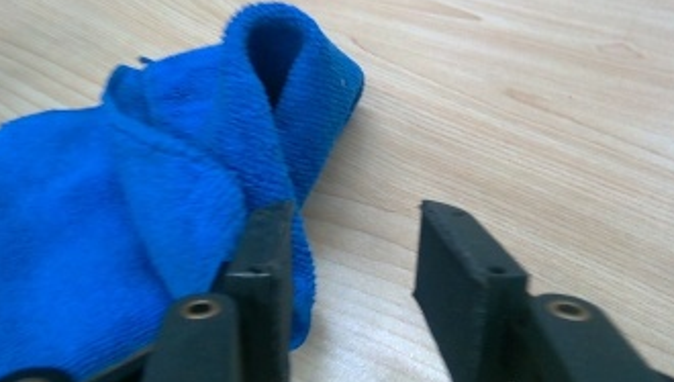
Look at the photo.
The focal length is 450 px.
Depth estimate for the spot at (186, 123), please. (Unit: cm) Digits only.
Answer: 18.8
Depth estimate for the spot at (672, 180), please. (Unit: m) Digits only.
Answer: 0.188
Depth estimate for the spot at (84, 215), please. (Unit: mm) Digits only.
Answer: 178
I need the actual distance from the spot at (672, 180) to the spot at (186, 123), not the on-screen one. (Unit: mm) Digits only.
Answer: 203
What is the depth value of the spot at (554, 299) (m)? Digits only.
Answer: 0.072
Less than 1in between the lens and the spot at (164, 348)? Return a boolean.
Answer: False
